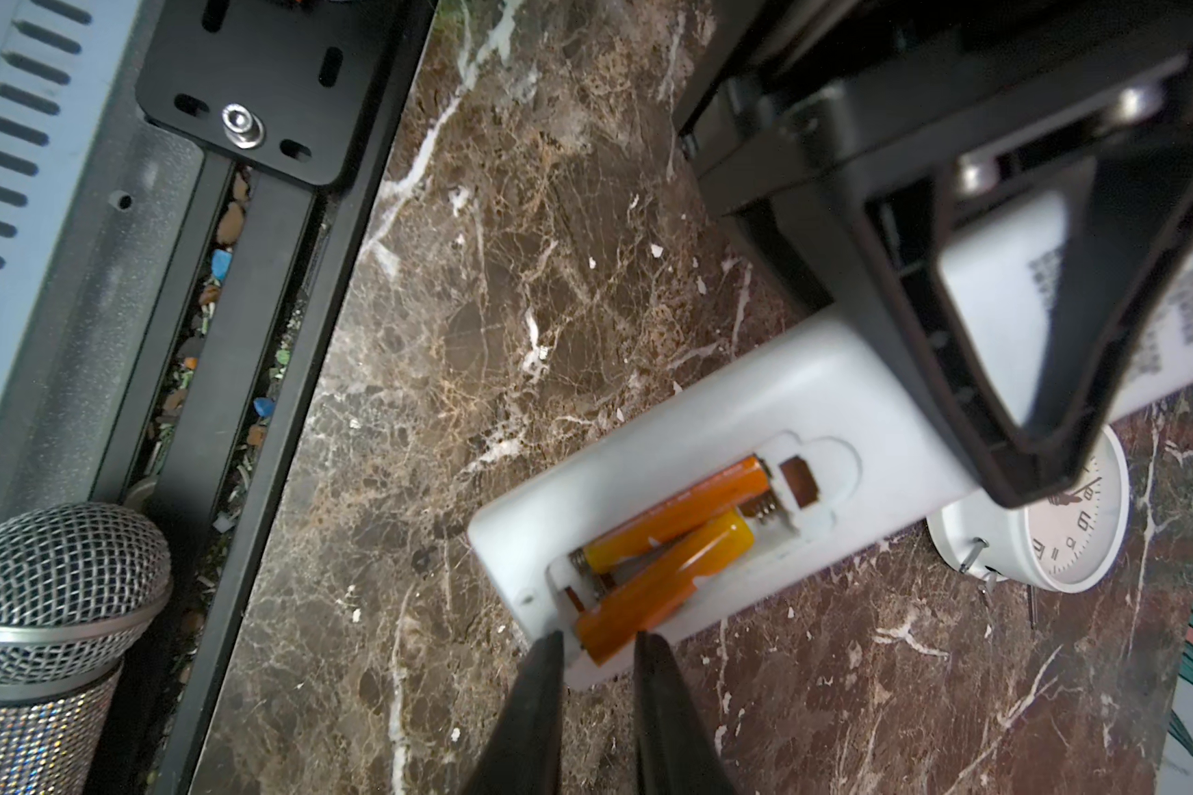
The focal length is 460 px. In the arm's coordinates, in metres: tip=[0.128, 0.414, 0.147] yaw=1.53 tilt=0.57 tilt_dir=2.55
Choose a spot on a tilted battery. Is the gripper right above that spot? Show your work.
Tilted battery: at (661, 578)
Where the gripper would land: (583, 651)
Offset right in the picture: about 0.016 m
Offset up in the picture: about 0.014 m
Picture right, in the arm's axes = (cos(yaw), sin(yaw)) = (cos(1.53), sin(1.53)) = (0.041, 0.999)
Picture up, in the arm's axes = (-sin(yaw), cos(yaw)) = (-0.999, 0.041)
Move = offset right * picture right + offset up * picture up = 0.016 * (0.041, 0.999) + 0.014 * (-0.999, 0.041) = (-0.013, 0.017) m
New position = tip + move = (0.128, 0.414) + (-0.013, 0.017) = (0.115, 0.431) m
Distance to move = sqrt((-0.013)^2 + 0.017^2) = 0.021 m
Lined up (within 0.02 m)? 0.021 >= 0.02, so no
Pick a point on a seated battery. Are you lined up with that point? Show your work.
Seated battery: at (690, 506)
Where the gripper would land: (583, 651)
Offset right in the picture: about 0.022 m
Offset up in the picture: about 0.029 m
Picture right, in the arm's axes = (cos(yaw), sin(yaw)) = (cos(1.53), sin(1.53)) = (0.041, 0.999)
Picture up, in the arm's axes = (-sin(yaw), cos(yaw)) = (-0.999, 0.041)
Move = offset right * picture right + offset up * picture up = 0.022 * (0.041, 0.999) + 0.029 * (-0.999, 0.041) = (-0.028, 0.023) m
New position = tip + move = (0.128, 0.414) + (-0.028, 0.023) = (0.100, 0.437) m
Distance to move = sqrt((-0.028)^2 + 0.023^2) = 0.036 m
Lined up (within 0.02 m)? 0.036 >= 0.02, so no
